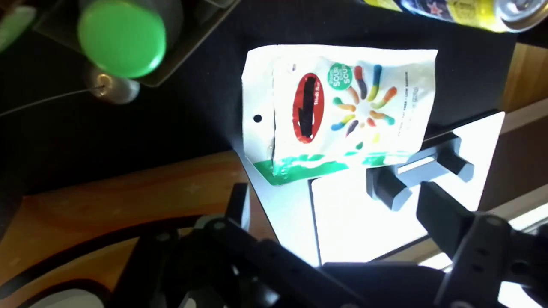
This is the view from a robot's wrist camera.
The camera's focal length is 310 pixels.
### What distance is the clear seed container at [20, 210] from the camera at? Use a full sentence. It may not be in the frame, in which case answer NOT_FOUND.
NOT_FOUND

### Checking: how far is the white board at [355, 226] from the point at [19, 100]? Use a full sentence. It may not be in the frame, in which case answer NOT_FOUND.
In the real scene, the white board at [355, 226] and the point at [19, 100] are separated by 0.407 m, point to point.

